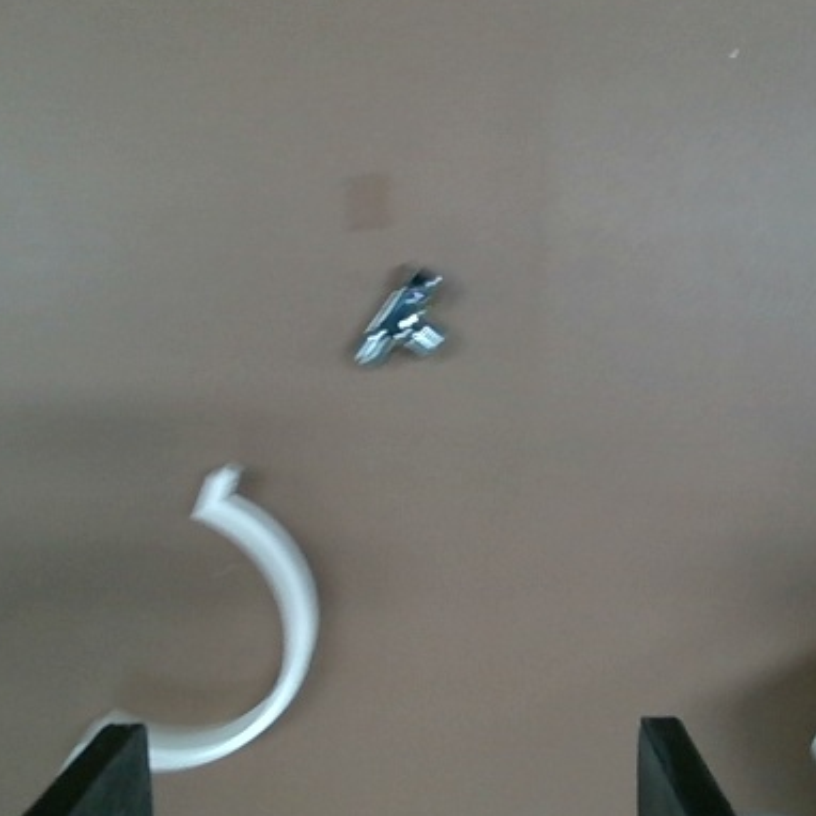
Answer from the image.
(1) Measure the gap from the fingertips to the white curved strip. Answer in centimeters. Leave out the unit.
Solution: 37.2
